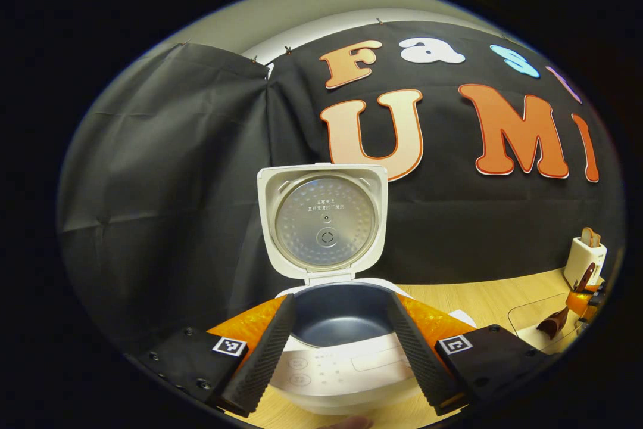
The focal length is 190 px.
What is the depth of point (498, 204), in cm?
35.6
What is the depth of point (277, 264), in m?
0.335
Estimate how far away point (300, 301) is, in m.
0.301
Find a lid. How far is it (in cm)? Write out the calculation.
Location: (322, 200)
Opposite edges: (262, 227), (386, 219)
Size in the image = √((386 - 262)² + (227 - 219)²) = 124 px
Physical size ≈ 23.1 cm
Depth = focal length × physical size / size in the image = 190 × 23.1 / 124 = 35.4 cm
